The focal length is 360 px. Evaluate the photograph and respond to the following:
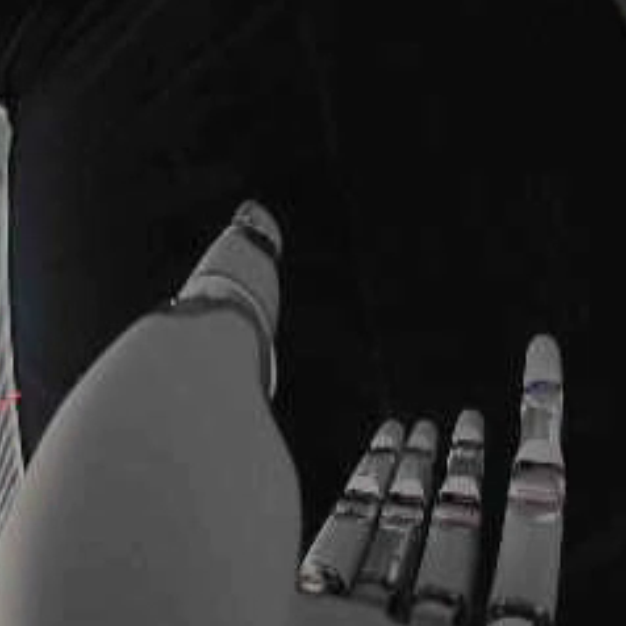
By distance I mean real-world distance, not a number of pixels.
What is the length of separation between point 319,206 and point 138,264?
49.9 cm

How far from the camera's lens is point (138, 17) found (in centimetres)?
98.3

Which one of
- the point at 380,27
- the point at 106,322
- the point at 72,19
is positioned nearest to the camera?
the point at 380,27

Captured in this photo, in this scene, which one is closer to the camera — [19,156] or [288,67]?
[288,67]

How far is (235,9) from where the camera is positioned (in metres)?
0.818

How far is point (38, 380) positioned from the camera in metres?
1.034

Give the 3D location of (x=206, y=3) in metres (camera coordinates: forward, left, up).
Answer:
(0.861, 0.277, 0.710)

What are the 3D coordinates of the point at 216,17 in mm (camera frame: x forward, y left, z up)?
(840, 240, 649)

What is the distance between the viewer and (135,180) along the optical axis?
0.899 metres

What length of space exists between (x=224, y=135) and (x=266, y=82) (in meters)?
0.136

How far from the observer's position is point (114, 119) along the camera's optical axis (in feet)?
3.169

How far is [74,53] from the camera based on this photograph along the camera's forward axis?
1.130m

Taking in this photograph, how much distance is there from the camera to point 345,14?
70.0cm

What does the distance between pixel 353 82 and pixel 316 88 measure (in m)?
0.079

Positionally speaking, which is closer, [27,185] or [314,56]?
[314,56]

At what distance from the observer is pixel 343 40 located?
69.8 cm

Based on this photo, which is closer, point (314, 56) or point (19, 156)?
point (314, 56)

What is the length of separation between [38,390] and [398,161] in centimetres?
127.8

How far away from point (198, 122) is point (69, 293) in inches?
23.86

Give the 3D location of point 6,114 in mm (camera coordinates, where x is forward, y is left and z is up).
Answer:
(1271, 1451, 853)

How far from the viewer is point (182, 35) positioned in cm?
88.4

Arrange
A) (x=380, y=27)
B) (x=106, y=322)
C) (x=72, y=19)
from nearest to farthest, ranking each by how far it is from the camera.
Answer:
(x=380, y=27)
(x=106, y=322)
(x=72, y=19)

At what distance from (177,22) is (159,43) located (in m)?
0.076
